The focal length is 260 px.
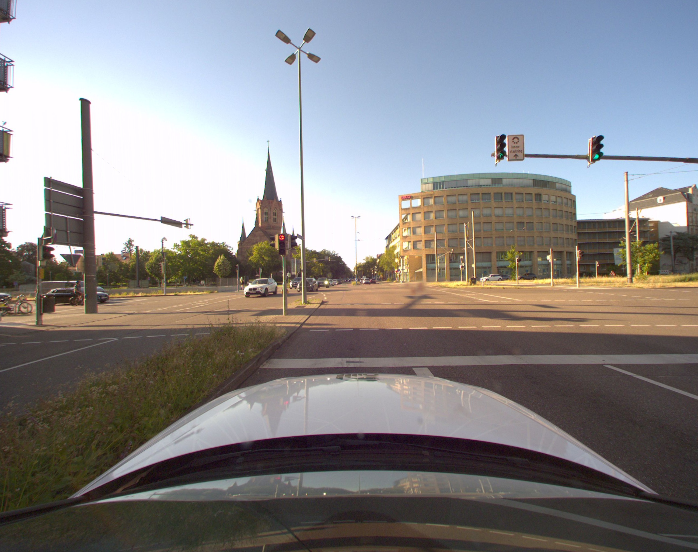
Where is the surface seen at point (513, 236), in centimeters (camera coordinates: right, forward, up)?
(3826, 6274, 897)

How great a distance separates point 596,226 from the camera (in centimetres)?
7915

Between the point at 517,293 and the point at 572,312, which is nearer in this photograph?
the point at 572,312

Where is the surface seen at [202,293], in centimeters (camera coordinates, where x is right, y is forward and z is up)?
(-1730, 2973, -220)

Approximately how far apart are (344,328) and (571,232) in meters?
84.7

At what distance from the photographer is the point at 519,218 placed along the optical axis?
206 ft

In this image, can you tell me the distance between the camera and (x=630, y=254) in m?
26.8

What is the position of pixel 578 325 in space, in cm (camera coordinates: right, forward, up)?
(631, 733, -142)

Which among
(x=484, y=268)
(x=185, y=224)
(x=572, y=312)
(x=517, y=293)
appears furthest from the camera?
(x=484, y=268)

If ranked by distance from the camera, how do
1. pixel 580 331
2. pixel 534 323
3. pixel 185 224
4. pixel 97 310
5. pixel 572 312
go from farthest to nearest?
pixel 185 224, pixel 97 310, pixel 572 312, pixel 534 323, pixel 580 331

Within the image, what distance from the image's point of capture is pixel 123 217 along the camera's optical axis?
16.3 m

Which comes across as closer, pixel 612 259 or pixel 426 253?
pixel 426 253

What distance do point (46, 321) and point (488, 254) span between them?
6908 cm

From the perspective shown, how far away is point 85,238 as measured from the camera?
560 inches

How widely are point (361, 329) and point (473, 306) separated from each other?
6.77 meters

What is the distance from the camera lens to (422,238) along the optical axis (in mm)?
65048

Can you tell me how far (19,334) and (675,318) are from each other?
866 inches

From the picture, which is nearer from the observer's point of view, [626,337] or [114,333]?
[626,337]

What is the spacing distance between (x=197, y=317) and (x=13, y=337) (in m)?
5.24

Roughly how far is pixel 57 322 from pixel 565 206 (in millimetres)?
89756

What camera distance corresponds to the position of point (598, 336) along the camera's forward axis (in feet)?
20.0

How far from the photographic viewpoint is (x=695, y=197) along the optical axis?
75.4 meters

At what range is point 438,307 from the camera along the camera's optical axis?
1165 centimetres
